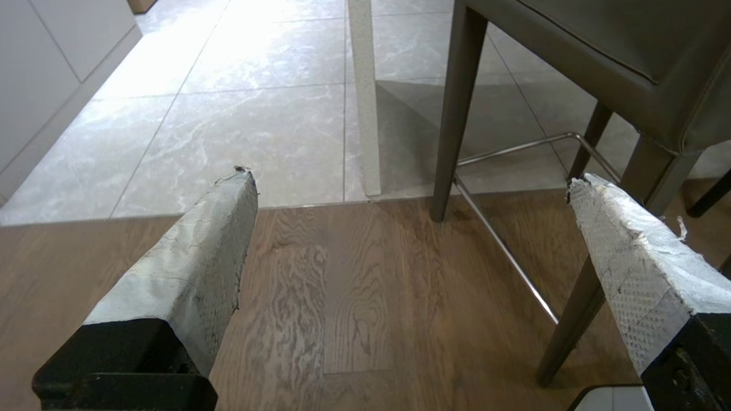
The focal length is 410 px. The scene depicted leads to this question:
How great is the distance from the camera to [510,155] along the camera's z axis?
3.719 feet

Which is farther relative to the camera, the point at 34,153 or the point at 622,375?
the point at 34,153

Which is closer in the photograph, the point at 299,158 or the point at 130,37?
the point at 299,158

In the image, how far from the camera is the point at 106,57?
60.57 inches

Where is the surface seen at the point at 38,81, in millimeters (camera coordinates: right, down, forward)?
(-974, -370, 1235)

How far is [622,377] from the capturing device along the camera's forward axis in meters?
0.716

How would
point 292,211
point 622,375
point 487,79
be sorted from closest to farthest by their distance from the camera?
point 622,375 → point 292,211 → point 487,79

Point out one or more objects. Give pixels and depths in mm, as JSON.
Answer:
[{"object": "floor tiles", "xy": [240, 56], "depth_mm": 1645}]

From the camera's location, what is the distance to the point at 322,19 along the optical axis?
1850 millimetres

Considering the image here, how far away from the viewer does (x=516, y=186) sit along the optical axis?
104.9 cm

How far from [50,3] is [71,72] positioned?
0.205m

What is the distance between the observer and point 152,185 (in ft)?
3.689

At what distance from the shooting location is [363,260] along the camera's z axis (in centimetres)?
92.2

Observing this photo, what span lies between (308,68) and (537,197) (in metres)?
0.980

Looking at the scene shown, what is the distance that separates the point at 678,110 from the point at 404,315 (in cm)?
61.2

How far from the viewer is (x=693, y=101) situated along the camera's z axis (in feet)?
1.015

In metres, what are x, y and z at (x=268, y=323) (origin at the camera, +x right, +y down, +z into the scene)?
(-0.196, 0.240, 0.831)

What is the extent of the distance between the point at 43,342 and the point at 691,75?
1118 millimetres
